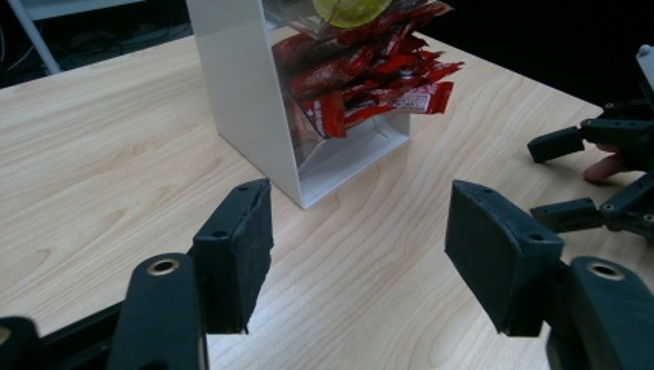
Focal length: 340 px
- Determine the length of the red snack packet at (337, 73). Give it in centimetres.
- 5.1 centimetres
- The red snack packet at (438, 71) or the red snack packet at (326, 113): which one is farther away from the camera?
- The red snack packet at (438, 71)
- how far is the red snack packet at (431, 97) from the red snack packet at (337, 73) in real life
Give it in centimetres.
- 6.7 centimetres
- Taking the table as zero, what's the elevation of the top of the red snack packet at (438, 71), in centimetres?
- 10.1 centimetres
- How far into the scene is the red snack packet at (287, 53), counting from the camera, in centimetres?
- 18.8 centimetres
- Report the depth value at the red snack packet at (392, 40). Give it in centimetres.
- 19.8 centimetres
